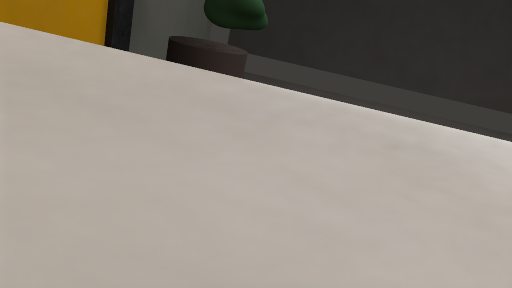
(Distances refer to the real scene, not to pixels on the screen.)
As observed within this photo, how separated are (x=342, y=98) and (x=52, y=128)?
4957 millimetres

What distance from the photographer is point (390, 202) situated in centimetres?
23.8

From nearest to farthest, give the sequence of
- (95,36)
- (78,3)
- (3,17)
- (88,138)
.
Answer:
(88,138)
(3,17)
(78,3)
(95,36)

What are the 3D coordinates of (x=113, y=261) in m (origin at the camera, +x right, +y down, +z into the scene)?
(-0.047, 0.039, 0.142)

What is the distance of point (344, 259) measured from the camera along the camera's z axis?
17.2cm

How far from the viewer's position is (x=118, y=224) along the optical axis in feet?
0.53

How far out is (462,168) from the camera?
333 mm

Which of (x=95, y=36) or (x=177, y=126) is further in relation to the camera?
(x=95, y=36)

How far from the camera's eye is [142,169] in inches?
8.38

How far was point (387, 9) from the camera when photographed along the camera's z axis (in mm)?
6667

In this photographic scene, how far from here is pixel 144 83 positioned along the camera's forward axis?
381mm

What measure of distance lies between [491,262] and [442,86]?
24.091ft

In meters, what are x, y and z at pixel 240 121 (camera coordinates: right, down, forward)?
(-0.012, -0.017, 0.329)

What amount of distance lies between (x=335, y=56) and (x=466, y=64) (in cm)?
203.9

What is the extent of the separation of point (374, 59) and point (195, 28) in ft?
12.72

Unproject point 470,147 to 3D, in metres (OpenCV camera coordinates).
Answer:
(0.204, 0.003, 0.407)

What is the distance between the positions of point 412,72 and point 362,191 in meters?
7.18

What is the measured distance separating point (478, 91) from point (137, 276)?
7628 millimetres

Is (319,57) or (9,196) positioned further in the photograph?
(319,57)

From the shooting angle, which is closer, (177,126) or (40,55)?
(177,126)

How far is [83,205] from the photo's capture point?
0.559 ft

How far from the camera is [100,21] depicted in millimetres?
1546

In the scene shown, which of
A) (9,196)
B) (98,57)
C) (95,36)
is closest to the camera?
(9,196)
